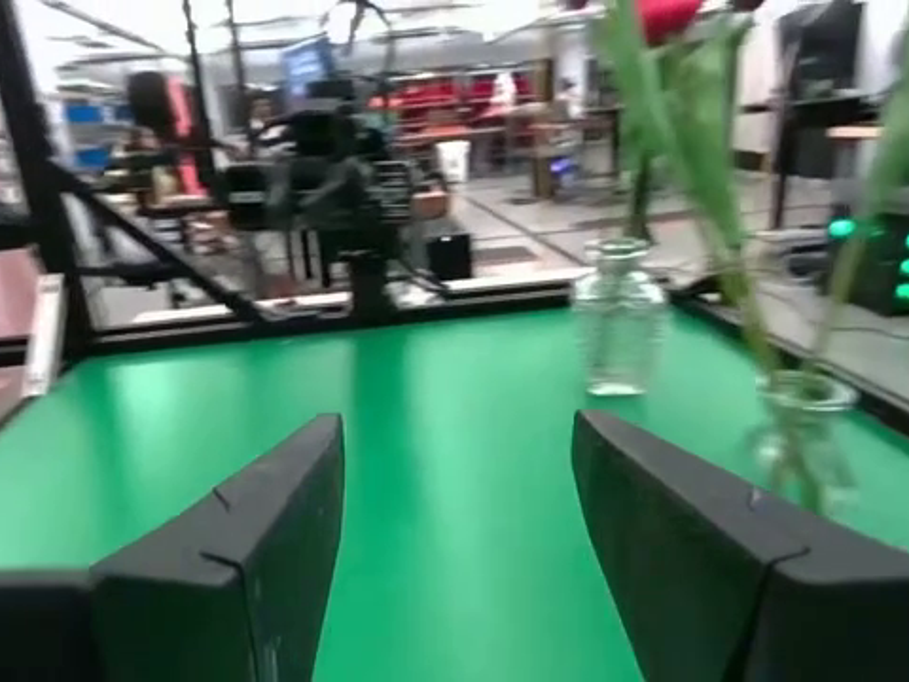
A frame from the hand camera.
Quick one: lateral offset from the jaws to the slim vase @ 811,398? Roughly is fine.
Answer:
8 in right
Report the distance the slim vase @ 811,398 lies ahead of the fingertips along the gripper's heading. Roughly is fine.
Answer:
7 in
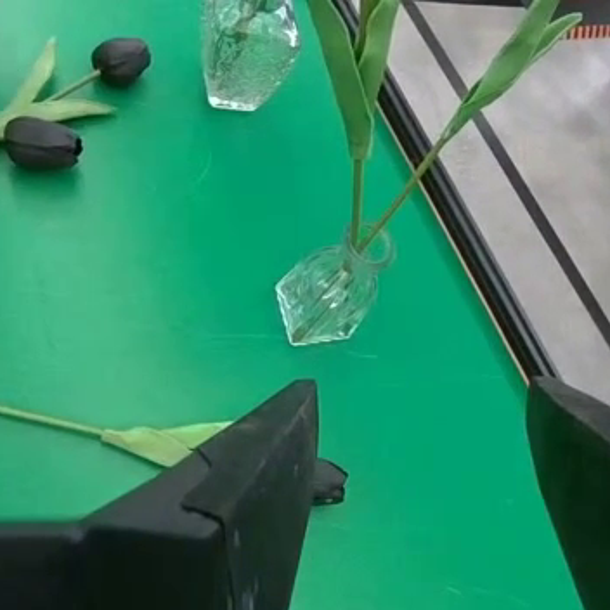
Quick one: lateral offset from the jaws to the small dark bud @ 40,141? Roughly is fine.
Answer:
10 in left
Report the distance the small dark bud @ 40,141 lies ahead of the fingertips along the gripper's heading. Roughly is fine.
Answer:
12 in
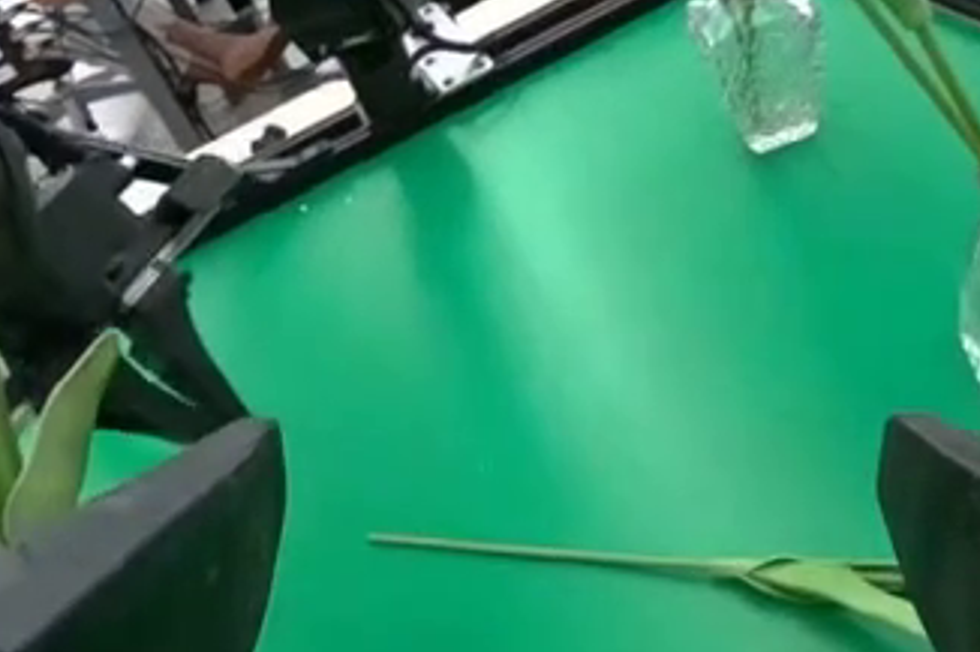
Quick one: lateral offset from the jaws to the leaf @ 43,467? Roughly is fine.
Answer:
5 in left
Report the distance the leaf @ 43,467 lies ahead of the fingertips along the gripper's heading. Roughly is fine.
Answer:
5 in
